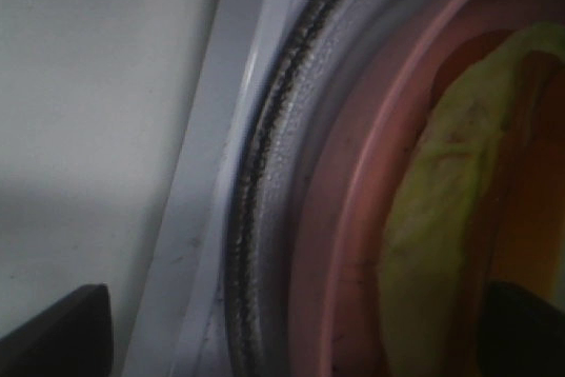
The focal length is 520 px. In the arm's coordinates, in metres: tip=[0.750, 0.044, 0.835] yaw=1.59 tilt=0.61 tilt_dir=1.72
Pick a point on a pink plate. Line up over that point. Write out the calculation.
Pink plate: at (329, 268)
Spot straight below the gripper: (227, 268)
Offset right in the image ≈ 0.011 m
Offset up in the image ≈ 0.010 m
Image right, in the arm's axes = (cos(yaw), sin(yaw)) = (cos(1.59), sin(1.59)) = (-0.019, 1.000)
Image up, in the arm's axes = (-sin(yaw), cos(yaw)) = (-1.000, -0.019)
Move = offset right * image right + offset up * image up = 0.011 * (-0.019, 1.000) + 0.010 * (-1.000, -0.019) = (-0.010, 0.011) m
Target = tip + move = (0.750, 0.044) + (-0.010, 0.011) = (0.740, 0.055) m
Distance to move = sqrt((-0.010)^2 + 0.011^2) = 0.015 m
Lined up already (within 0.02 m)? 0.015 < 0.02, so yes
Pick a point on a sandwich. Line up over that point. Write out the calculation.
Sandwich: at (439, 195)
Spot straight below the gripper: (227, 268)
Offset right in the image ≈ 0.063 m
Offset up in the image ≈ 0.016 m
Image right, in the arm's axes = (cos(yaw), sin(yaw)) = (cos(1.59), sin(1.59)) = (-0.019, 1.000)
Image up, in the arm's axes = (-sin(yaw), cos(yaw)) = (-1.000, -0.019)
Move = offset right * image right + offset up * image up = 0.063 * (-0.019, 1.000) + 0.016 * (-1.000, -0.019) = (-0.017, 0.063) m
Target = tip + move = (0.750, 0.044) + (-0.017, 0.063) = (0.733, 0.107) m
Distance to move = sqrt((-0.017)^2 + 0.063^2) = 0.065 m
Lined up already (within 0.02 m)? 0.065 >= 0.02, so no
